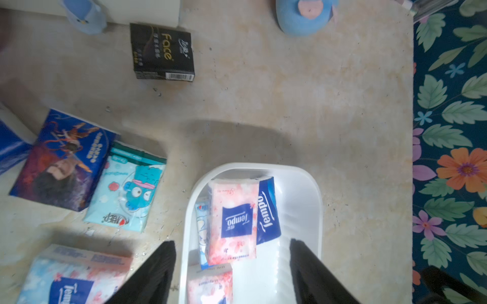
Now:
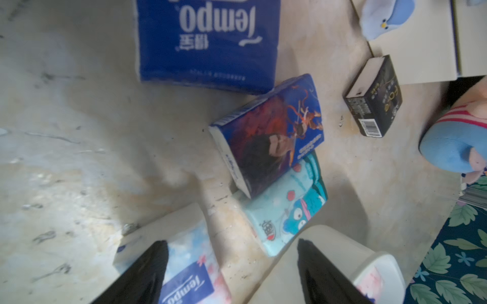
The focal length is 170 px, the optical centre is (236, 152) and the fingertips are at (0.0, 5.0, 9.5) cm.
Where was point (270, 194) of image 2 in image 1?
[95, 198]
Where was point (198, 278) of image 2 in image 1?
[69, 286]
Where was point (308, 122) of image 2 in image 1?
[75, 137]
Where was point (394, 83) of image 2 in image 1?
[160, 33]
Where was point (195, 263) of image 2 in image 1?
[54, 281]
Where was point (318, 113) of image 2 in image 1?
[80, 124]
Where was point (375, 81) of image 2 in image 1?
[133, 52]
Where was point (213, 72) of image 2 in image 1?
out of view
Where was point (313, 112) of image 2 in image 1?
[74, 127]
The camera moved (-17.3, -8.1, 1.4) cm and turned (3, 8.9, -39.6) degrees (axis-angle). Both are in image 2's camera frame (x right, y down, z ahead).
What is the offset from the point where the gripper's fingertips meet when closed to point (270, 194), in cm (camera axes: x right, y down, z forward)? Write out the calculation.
In image 1: (95, 198)
Lens distortion: small
With the camera's turn undone = (95, 198) rotated by (-3, -8.9, 39.6) degrees = (45, 88)
Shift in x = 45 − 270 = -225 px
Pixels from centre = 45 − 236 = -191 px
Depth = (focal length × move right − pixels from centre × move ahead) ÷ shift = (170 × (-17.3) − (-191) × 1.4) ÷ (-225) = (-2941 − (-267.4)) ÷ (-225) = -2673.6 ÷ (-225) = 11.9 cm
Right of the camera = (x − centre x) × depth ÷ focal length = (270 − 236) × 11.9 ÷ 170 = 2.4 cm
Down from the camera = (y − centre y) × depth ÷ focal length = (194 − 152) × 11.9 ÷ 170 = 2.9 cm
Offset = (right, down, depth) − fingertips = (2.4, 2.9, 11.9) − (0.0, 5.0, 9.5) = (2.4, -2.1, 2.4) cm
Between the fingers? no
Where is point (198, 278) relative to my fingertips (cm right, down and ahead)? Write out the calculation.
In image 1: (69, 286)
Lens distortion: small
With the camera's turn undone = (69, 286) rotated by (-3, -8.9, 39.6) degrees = (-68, 147)
Shift in x = -68 − 198 = -266 px
Pixels from centre = -68 − 236 = -304 px
Depth = (focal length × move right − pixels from centre × move ahead) ÷ shift = (170 × (-17.3) − (-304) × 1.4) ÷ (-266) = (-2941 − (-425.6)) ÷ (-266) = -2515.4 ÷ (-266) = 9.5 cm
Right of the camera ≈ -2.1 cm
Down from the camera ≈ 6.5 cm
Offset = (right, down, depth) − fingertips = (-2.1, 6.5, 9.5) − (0.0, 5.0, 9.5) = (-2.1, 1.5, 0.0) cm
Between the fingers? maybe
